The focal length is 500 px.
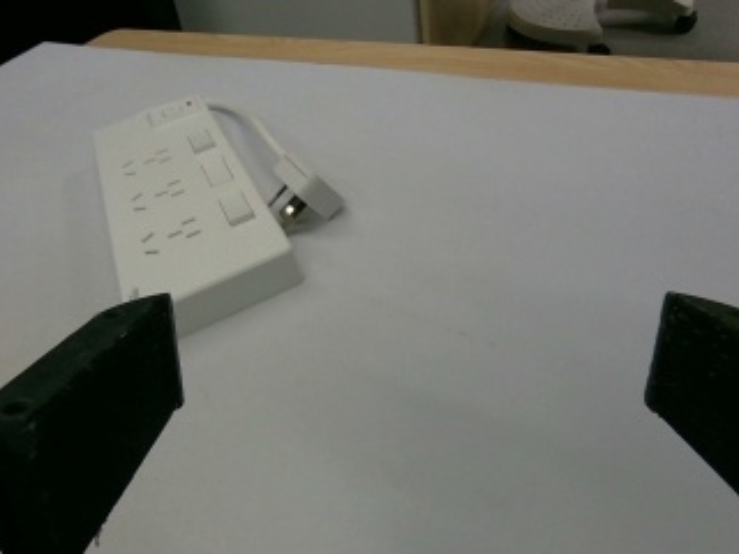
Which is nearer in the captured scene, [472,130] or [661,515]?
[661,515]

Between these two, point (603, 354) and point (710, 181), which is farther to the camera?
point (710, 181)

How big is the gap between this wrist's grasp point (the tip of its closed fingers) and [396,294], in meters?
0.138

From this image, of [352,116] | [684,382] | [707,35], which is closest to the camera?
[684,382]

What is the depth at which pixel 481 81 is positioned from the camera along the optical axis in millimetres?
387

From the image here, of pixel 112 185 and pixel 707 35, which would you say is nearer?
pixel 112 185

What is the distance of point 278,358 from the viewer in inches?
9.21

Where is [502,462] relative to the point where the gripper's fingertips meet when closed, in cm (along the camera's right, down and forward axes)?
(4.1, 6.2, 7.3)

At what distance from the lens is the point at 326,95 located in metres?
0.407

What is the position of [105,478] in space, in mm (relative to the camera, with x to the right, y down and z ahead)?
(-37, 28, 70)

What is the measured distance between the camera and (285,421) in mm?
211

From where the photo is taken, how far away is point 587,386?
7.94 inches

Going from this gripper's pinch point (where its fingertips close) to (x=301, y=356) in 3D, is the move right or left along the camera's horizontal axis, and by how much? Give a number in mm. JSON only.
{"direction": "left", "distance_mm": 40}

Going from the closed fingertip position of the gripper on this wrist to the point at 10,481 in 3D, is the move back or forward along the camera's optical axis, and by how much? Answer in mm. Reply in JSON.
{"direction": "back", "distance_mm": 54}

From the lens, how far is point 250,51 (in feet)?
1.800

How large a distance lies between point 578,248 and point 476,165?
0.091 meters

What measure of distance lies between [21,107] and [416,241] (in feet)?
1.482

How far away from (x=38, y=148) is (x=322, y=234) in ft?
0.979

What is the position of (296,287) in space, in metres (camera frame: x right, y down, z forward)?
(-0.038, 0.005, 0.263)

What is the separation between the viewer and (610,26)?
1740mm

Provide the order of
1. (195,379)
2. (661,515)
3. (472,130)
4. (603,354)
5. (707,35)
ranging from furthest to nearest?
1. (707,35)
2. (472,130)
3. (195,379)
4. (603,354)
5. (661,515)

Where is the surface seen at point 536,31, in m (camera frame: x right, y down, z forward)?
(0.547, -0.803, 1.631)

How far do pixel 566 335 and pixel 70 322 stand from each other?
0.832 ft

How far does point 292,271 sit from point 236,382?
0.062 metres

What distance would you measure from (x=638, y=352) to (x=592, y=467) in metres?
0.057

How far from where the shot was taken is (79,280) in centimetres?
29.3

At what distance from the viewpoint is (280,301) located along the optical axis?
258 millimetres
